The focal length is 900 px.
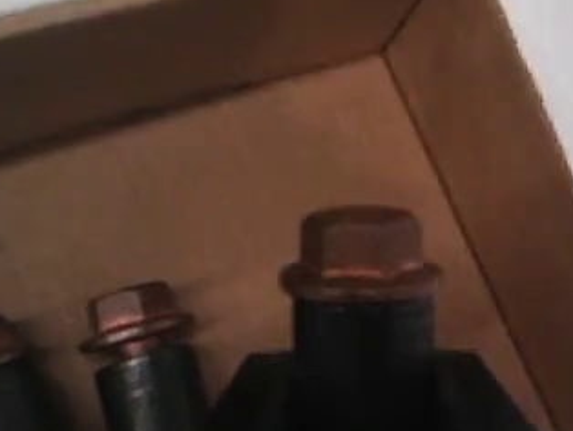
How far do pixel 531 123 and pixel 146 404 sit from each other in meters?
0.081

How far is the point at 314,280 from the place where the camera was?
0.349 ft

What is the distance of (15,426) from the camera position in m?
0.147

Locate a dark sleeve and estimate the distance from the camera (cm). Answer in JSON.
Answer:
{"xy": [358, 366], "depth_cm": 10.4}

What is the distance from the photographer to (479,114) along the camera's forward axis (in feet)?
0.557

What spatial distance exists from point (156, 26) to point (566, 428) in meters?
0.112

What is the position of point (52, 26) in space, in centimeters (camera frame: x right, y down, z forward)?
(-3.3, -2.7, 13.2)

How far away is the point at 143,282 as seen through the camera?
0.570 ft

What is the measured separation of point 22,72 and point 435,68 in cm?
8.0

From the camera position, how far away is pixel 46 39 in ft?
0.442

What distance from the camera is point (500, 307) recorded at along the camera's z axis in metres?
0.187

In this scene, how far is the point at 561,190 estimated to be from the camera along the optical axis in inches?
6.02

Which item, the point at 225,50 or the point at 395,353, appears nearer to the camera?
the point at 395,353

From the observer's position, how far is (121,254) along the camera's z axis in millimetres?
174

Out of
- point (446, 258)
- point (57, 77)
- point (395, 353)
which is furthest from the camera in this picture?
point (446, 258)

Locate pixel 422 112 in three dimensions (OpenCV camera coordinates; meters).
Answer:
(0.029, -0.022, 0.190)

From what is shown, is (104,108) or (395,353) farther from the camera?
(104,108)
